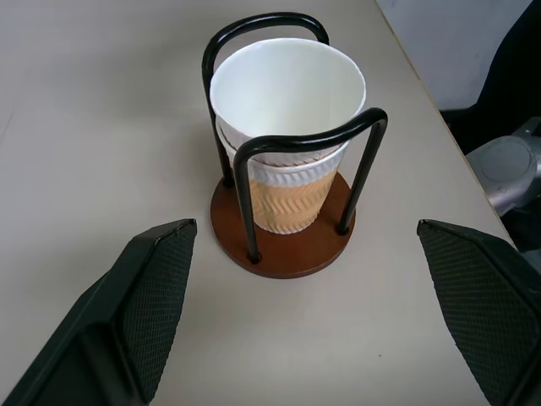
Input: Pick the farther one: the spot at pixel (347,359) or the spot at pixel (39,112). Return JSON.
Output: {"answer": "spot at pixel (39,112)"}
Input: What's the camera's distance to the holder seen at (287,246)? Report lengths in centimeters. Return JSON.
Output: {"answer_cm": 21.3}
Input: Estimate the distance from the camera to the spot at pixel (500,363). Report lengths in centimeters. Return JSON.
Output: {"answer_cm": 6.7}
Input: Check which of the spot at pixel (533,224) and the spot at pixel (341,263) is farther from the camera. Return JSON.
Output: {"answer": "spot at pixel (533,224)"}
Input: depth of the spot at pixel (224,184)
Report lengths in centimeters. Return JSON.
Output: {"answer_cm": 23.4}
